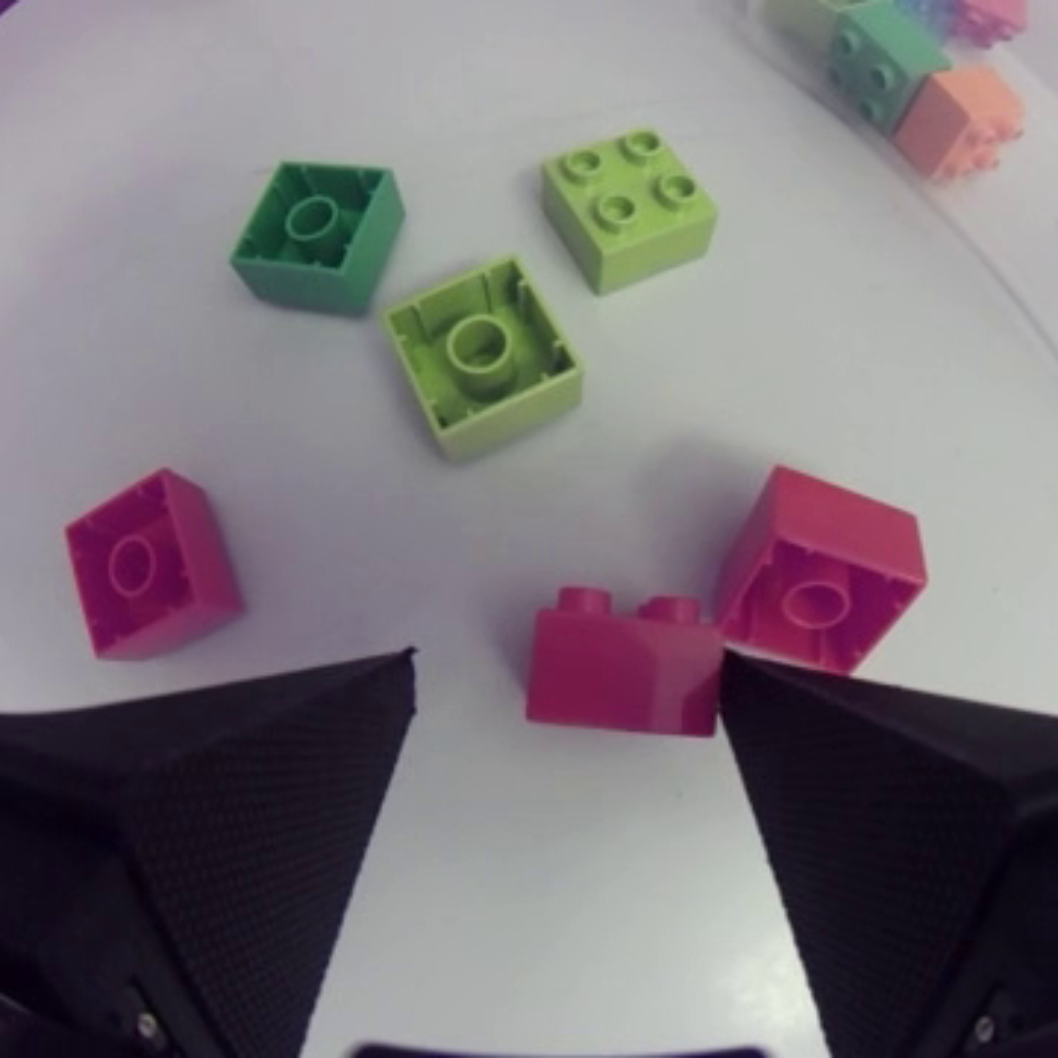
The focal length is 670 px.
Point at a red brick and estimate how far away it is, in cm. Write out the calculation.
Location: (624, 662)
Endpoints: (529, 651), (719, 672)
Apparent span = √((719 − 529)² + (672 − 651)²) = 191 px
Physical span ≈ 3.2 cm
Depth = focal length × physical span ÷ apparent span = 670 × 3.2 ÷ 191 = 11.2 cm
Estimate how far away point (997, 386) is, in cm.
15.5
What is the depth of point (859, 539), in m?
0.110
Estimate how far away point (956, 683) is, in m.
0.136
